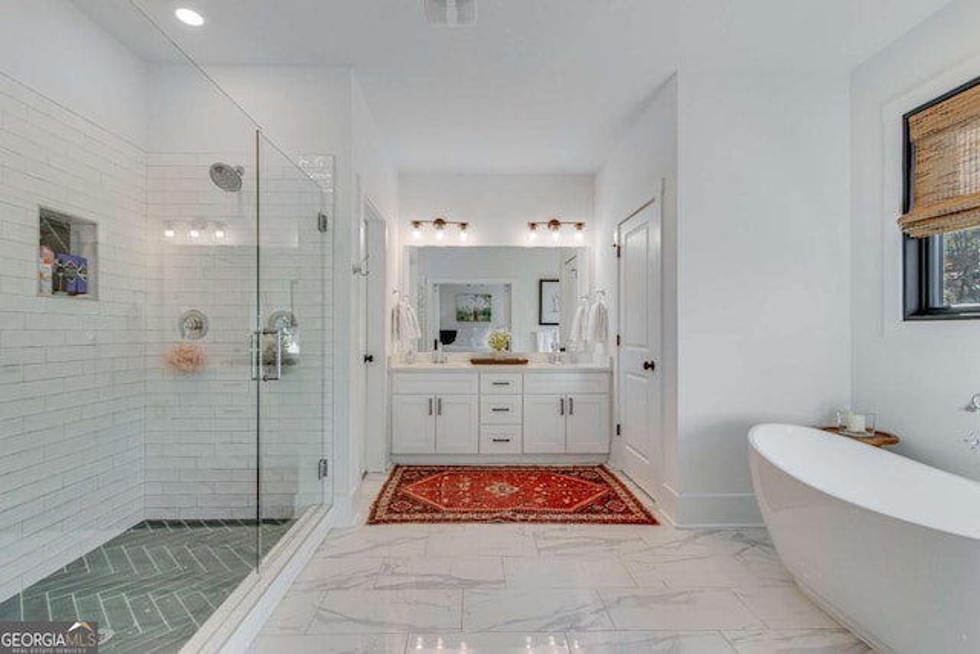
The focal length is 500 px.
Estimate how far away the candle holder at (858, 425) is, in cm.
260.0
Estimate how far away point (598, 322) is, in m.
4.301
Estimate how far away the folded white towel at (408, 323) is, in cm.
439.5
